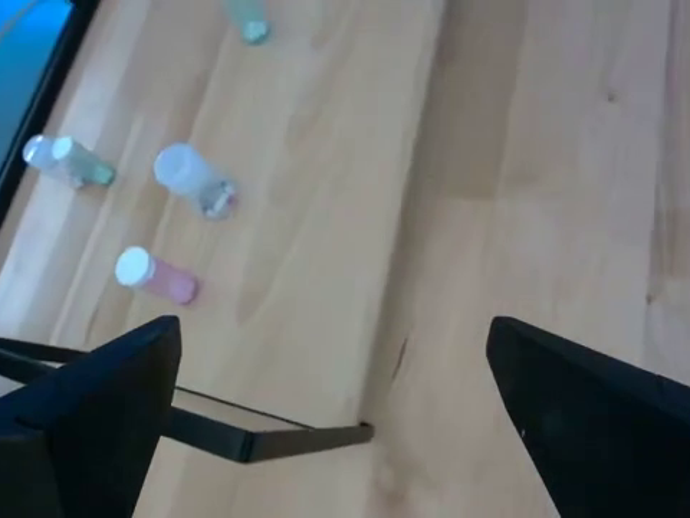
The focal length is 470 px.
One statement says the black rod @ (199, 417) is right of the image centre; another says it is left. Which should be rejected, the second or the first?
The first
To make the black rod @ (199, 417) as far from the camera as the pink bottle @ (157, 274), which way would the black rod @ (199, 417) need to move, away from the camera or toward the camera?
Away from the camera
